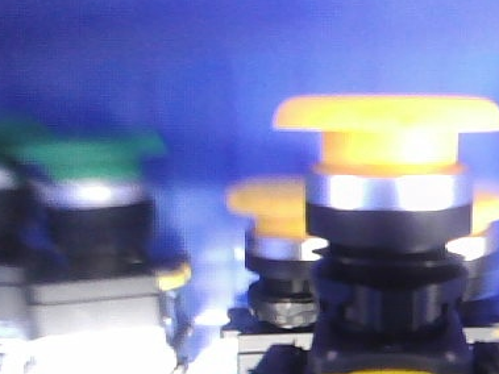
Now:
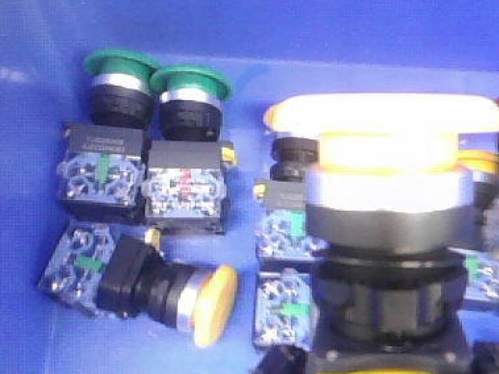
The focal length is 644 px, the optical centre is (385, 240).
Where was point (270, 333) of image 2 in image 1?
out of view
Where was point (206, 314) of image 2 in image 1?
out of view
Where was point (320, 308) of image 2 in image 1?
on the gripper
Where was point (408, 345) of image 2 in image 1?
moved
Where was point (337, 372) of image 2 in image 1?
moved
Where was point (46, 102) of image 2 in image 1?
out of view
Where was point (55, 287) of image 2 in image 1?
out of view
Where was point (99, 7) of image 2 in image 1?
out of view
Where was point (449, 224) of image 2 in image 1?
moved
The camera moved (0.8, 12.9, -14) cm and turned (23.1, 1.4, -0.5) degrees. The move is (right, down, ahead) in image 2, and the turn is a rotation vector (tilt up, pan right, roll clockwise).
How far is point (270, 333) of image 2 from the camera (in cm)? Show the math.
Match in image 1: out of view, so can't triangulate
Estimated depth ≈ 28.8 cm
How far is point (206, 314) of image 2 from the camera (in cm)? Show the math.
Match in image 1: out of view, so can't triangulate
Estimated depth ≈ 28.3 cm
